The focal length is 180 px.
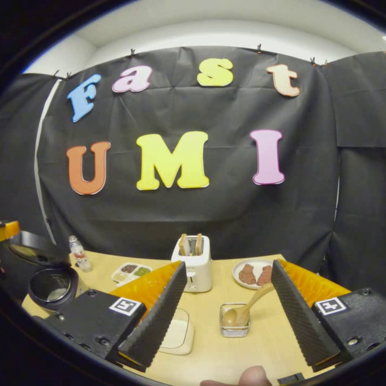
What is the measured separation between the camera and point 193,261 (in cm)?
50.5

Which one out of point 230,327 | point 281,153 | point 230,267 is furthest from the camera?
point 281,153

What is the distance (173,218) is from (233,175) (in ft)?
1.233

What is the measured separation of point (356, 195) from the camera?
0.617 meters

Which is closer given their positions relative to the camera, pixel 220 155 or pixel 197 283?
pixel 197 283

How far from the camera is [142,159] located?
0.832m

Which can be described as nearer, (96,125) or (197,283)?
(197,283)

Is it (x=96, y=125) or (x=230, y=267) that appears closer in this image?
(x=230, y=267)

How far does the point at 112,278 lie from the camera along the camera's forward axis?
0.583m

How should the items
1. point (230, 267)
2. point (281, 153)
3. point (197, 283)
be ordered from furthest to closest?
1. point (281, 153)
2. point (230, 267)
3. point (197, 283)

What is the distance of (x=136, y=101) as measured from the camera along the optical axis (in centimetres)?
79.0

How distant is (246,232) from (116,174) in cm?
74.7

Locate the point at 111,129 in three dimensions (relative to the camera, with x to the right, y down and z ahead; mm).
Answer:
(-455, -381, 799)

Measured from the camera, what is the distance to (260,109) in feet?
2.592

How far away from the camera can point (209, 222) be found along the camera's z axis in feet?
2.708

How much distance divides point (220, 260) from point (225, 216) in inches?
9.63

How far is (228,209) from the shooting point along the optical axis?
81.5 cm

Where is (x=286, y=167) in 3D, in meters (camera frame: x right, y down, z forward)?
(0.475, -0.158, 0.789)

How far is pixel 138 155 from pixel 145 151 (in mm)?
42

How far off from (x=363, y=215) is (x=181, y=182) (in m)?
0.995

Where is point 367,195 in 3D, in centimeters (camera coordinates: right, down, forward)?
(89.2, 1.0, 54.6)

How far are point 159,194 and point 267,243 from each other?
2.070 feet

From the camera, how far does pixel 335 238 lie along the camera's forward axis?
0.737 metres
